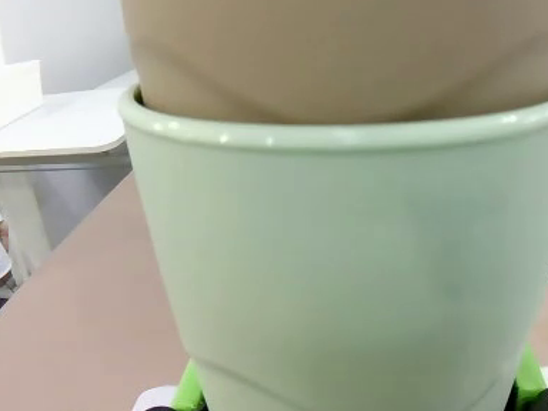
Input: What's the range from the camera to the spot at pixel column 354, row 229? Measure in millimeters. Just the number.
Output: 60
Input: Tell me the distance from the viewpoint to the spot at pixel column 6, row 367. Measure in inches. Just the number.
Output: 17.3
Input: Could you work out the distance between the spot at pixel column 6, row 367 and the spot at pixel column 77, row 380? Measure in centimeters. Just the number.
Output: 8.5
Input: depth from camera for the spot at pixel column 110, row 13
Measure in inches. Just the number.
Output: 96.2
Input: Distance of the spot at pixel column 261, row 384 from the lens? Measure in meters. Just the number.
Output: 0.079
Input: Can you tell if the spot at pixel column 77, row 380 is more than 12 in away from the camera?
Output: yes
